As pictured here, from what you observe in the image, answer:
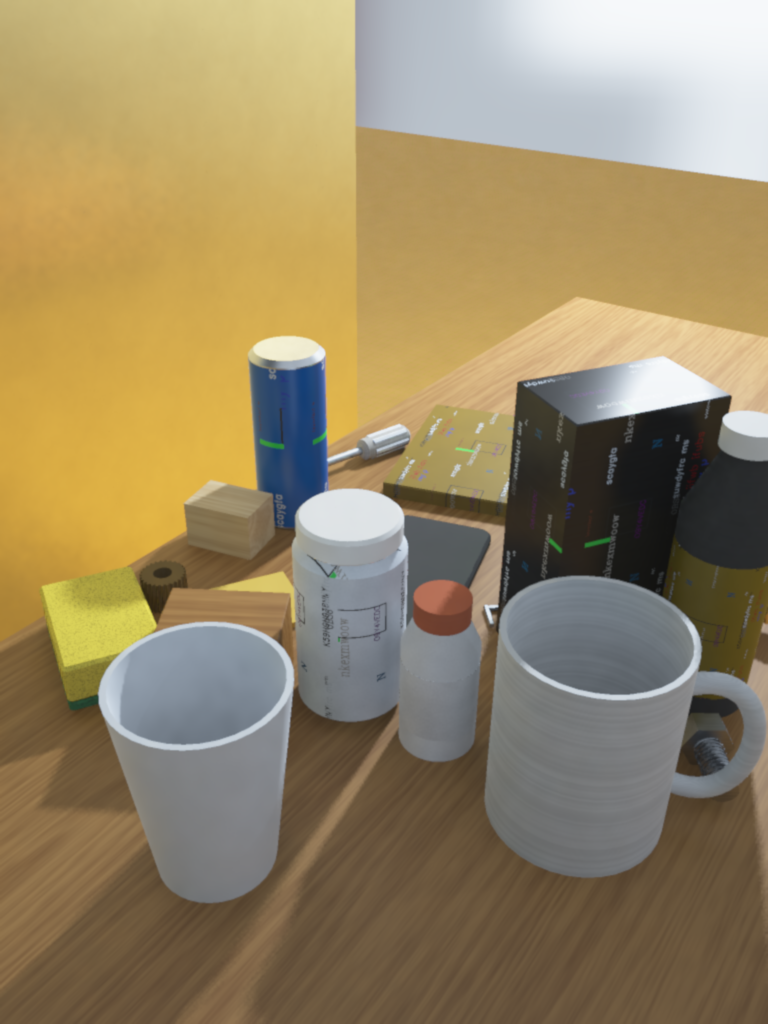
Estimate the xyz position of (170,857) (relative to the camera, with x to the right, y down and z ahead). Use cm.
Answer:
(-9.4, 15.2, 42.8)

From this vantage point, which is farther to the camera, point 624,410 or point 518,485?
point 518,485

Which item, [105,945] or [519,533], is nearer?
[105,945]

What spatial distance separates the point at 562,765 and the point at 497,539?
0.299 meters

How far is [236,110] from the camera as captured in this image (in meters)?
1.094

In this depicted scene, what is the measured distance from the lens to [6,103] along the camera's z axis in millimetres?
865

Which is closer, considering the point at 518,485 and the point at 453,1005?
the point at 453,1005

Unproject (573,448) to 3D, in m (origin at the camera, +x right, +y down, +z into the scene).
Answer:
(0.095, -0.032, 0.489)

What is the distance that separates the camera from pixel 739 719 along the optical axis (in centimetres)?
55.1

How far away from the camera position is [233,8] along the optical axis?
3.429 ft

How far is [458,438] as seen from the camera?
0.824 m

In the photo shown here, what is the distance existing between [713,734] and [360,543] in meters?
0.212

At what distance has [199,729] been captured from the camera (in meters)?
0.468

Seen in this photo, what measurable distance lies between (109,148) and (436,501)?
1.713 ft

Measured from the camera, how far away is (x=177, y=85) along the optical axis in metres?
1.015

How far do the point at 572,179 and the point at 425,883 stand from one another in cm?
458.8

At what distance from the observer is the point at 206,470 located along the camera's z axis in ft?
4.068

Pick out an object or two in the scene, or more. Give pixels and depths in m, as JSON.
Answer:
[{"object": "bottle", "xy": [725, 555], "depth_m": 0.496}, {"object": "mug", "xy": [594, 749], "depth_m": 0.416}]
